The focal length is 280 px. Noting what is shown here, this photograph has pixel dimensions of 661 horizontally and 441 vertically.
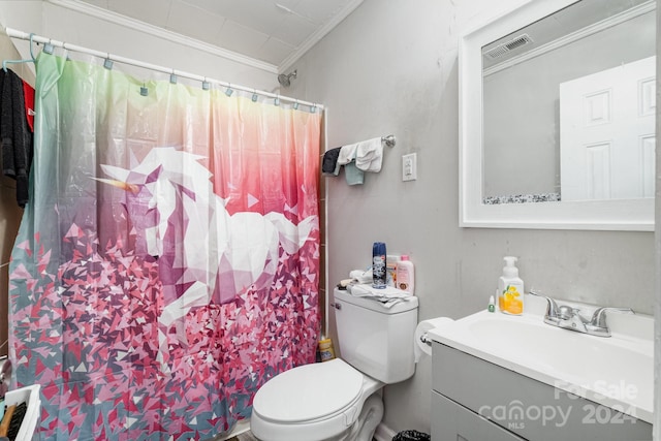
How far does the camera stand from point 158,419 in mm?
1365

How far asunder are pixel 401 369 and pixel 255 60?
2.41 metres

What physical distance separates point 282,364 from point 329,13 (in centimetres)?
217

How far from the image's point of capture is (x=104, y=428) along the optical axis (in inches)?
49.6

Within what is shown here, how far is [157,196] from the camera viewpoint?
1.37 metres

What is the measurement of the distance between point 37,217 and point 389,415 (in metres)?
1.82

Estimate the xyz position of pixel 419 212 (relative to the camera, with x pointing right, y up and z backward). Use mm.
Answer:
(415, 38, -1314)

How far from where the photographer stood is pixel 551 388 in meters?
0.57

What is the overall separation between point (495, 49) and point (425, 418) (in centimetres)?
155

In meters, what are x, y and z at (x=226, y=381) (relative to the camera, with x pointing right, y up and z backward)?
(-0.56, -0.87, -1.53)

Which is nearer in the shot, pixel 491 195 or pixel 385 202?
pixel 491 195

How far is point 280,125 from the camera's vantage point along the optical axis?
68.3 inches

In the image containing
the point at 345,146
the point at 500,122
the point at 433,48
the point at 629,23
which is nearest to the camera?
the point at 629,23

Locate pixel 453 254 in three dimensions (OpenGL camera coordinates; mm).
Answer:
(514, -142, -1178)

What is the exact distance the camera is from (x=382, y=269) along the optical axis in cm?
138

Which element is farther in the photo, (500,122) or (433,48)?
(433,48)

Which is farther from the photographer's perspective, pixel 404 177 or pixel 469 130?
pixel 404 177

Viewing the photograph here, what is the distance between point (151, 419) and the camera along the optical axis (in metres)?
1.35

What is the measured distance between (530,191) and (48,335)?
6.37 feet

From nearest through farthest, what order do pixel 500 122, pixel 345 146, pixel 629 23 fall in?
pixel 629 23 < pixel 500 122 < pixel 345 146

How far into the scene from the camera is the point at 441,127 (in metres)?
1.22

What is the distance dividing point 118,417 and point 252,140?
1491mm

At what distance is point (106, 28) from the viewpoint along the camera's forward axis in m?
1.81
